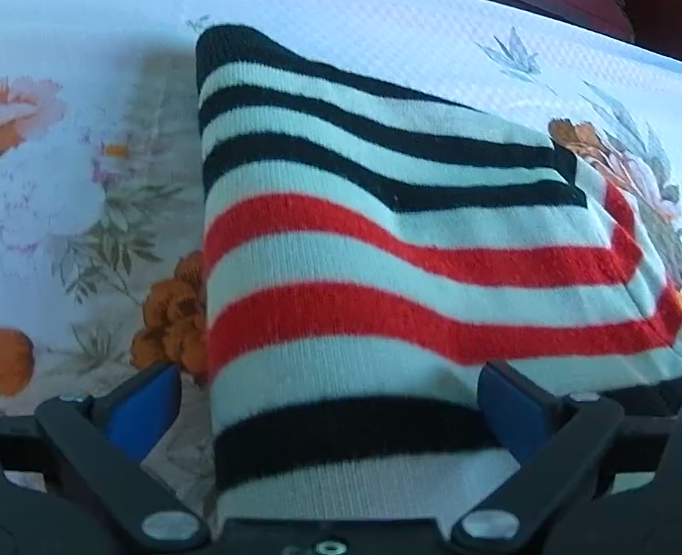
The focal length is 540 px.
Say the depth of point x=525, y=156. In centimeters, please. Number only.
25.5
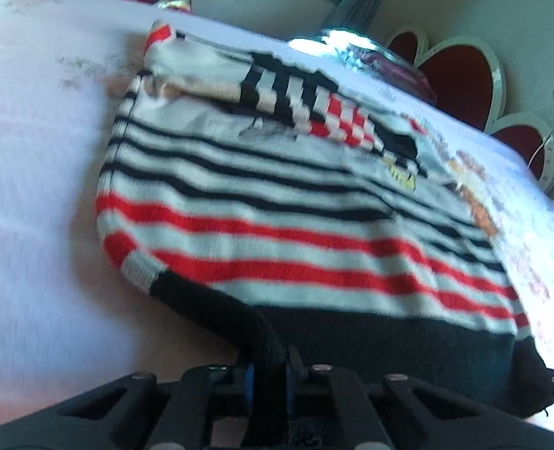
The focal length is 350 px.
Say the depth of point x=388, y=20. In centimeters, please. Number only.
186.0
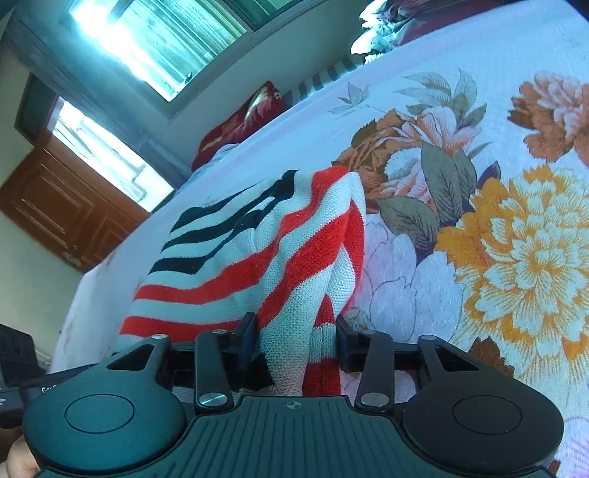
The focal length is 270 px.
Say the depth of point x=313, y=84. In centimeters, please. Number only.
128.6
